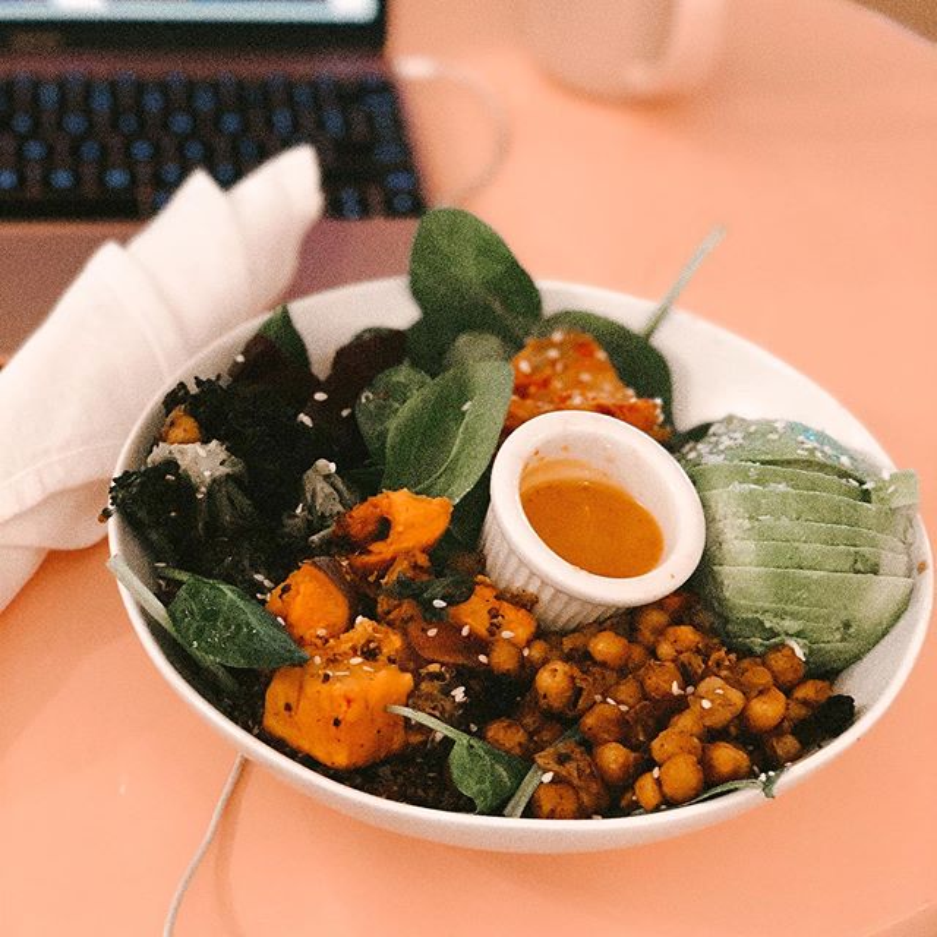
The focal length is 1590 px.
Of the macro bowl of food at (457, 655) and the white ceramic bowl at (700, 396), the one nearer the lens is the macro bowl of food.
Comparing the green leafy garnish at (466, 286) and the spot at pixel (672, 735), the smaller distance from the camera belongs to the spot at pixel (672, 735).
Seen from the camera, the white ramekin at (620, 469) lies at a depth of 469 mm.
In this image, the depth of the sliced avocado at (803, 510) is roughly 451 mm.
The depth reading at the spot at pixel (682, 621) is 453 mm.
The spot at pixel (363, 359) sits 487 mm from the camera.
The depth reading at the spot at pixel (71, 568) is 479 mm.
